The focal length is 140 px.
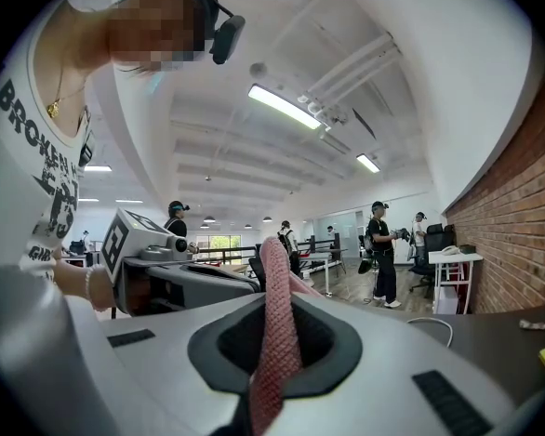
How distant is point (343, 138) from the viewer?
225.4cm

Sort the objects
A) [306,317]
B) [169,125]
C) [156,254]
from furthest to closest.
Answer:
1. [169,125]
2. [156,254]
3. [306,317]

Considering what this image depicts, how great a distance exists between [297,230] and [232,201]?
2.891 m

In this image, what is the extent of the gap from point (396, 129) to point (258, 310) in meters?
3.851

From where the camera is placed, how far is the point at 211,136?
2.952 metres

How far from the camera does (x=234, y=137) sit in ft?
9.335

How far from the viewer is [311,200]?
18.727 ft

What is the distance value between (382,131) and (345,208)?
3183 millimetres

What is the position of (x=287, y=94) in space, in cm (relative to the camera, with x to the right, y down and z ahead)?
(20.8, -189.3, 173.5)

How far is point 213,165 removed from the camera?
397.7 cm

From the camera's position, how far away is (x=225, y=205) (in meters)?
5.658

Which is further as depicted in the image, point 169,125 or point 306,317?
point 169,125

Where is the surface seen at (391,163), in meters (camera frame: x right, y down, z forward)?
(3.611, -1.727, 3.328)

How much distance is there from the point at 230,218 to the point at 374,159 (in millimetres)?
5394

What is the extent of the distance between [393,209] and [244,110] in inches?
193.01

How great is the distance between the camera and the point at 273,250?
11.4 cm

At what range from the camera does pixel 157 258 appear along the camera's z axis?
124 millimetres

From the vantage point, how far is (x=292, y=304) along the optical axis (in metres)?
0.080

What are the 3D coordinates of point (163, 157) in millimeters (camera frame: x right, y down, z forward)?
(-2704, -1496, 2851)

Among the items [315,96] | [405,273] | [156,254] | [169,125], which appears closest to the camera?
[156,254]

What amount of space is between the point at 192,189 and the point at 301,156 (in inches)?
161.64

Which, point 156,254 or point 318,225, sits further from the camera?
point 318,225

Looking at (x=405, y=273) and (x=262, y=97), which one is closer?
(x=262, y=97)
